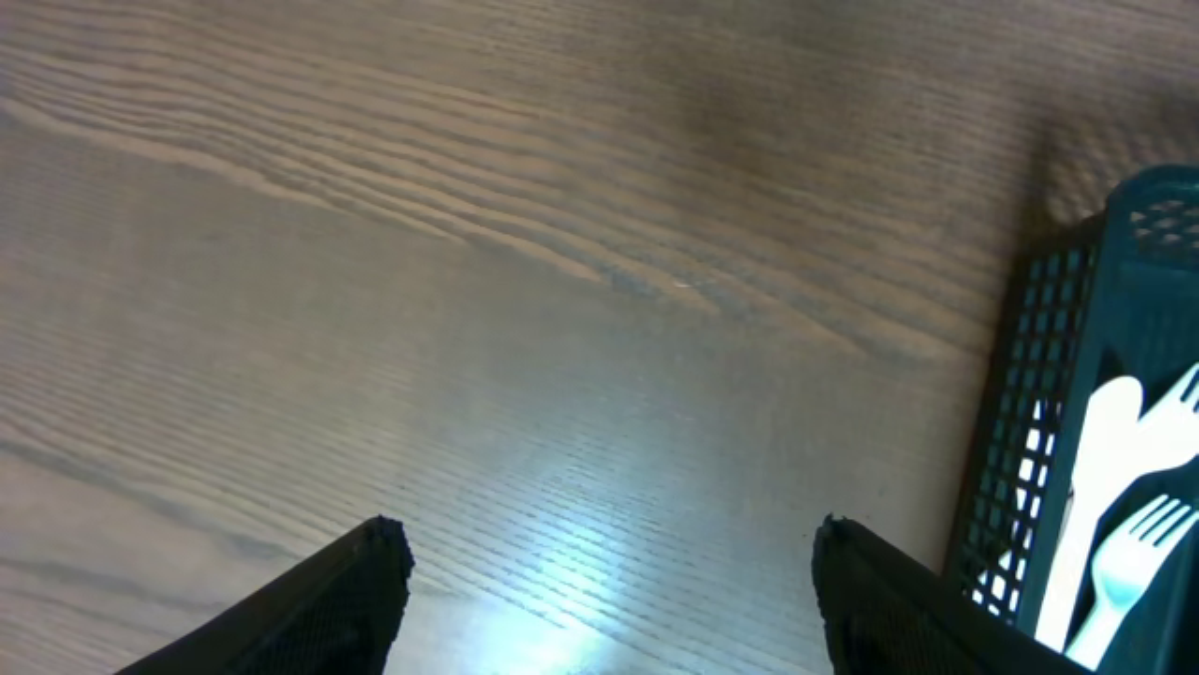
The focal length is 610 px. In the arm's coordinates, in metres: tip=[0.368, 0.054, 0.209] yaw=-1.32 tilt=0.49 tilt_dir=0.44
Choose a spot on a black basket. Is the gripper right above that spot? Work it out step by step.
Black basket: at (1100, 308)
Spot straight below the gripper: (644, 415)
Error right in the picture ≈ 0.163 m
Error up in the picture ≈ 0.049 m
Picture right, in the arm's axes = (cos(yaw), sin(yaw)) = (cos(-1.32), sin(-1.32)) = (0.248, -0.969)
Picture up, in the arm's axes = (-sin(yaw), cos(yaw)) = (0.969, 0.248)
Move = error right · picture right + error up · picture up = 0.163 · (0.248, -0.969) + 0.049 · (0.969, 0.248) = (0.088, -0.146) m
New position = tip + move = (0.368, 0.054) + (0.088, -0.146) = (0.456, -0.092) m
Distance to move = √(0.088² + (-0.146)²) = 0.170 m
Lined up (within 0.02 m)? 0.170 ≥ 0.02, so no
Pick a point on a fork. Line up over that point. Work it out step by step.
Fork: at (1134, 552)
Spot straight below the gripper: (644, 415)
Error right in the picture ≈ 0.226 m
Error up in the picture ≈ -0.058 m
Picture right, in the arm's axes = (cos(yaw), sin(yaw)) = (cos(-1.32), sin(-1.32)) = (0.248, -0.969)
Picture up, in the arm's axes = (-sin(yaw), cos(yaw)) = (0.969, 0.248)
Move = error right · picture right + error up · picture up = 0.226 · (0.248, -0.969) + (-0.058) · (0.969, 0.248) = (0.000, -0.233) m
New position = tip + move = (0.368, 0.054) + (0.000, -0.233) = (0.368, -0.179) m
Distance to move = √(0.000² + (-0.233)²) = 0.233 m
Already lined up (within 0.02 m)? 0.233 ≥ 0.02, so no
